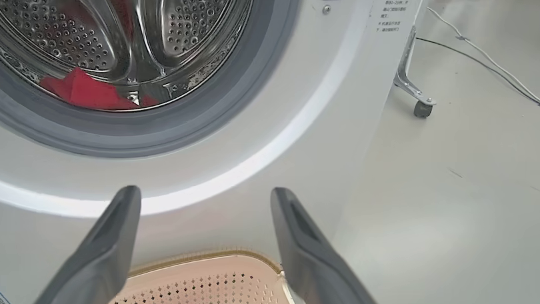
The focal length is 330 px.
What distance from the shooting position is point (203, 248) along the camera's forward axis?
43.5 centimetres

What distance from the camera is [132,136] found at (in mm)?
314

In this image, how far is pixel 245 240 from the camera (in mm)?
459

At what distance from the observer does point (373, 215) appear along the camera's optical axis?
0.70 meters

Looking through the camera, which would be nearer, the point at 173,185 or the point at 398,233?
the point at 173,185

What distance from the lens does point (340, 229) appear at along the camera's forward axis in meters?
0.65

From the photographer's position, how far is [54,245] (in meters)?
0.34

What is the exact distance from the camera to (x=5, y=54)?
25.4 centimetres

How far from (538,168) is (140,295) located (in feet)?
3.16

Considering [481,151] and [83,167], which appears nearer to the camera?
[83,167]

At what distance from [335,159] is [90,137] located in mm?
283

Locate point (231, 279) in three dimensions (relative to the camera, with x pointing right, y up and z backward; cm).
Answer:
(-5.1, -16.8, -43.6)

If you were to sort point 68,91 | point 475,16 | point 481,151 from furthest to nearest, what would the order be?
point 475,16, point 481,151, point 68,91

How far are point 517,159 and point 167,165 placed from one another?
0.92 m

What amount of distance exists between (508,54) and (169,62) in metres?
1.70

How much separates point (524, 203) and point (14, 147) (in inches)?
36.88

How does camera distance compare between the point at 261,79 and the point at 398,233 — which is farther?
the point at 398,233

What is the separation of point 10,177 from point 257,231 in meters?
0.30

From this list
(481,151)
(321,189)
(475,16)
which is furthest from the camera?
(475,16)

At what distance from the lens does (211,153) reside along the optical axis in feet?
1.19

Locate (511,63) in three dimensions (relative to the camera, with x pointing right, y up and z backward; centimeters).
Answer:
(97.4, 36.5, -147.8)

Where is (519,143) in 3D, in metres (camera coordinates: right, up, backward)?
(0.660, 0.023, -0.980)

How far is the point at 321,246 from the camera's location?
0.261 feet
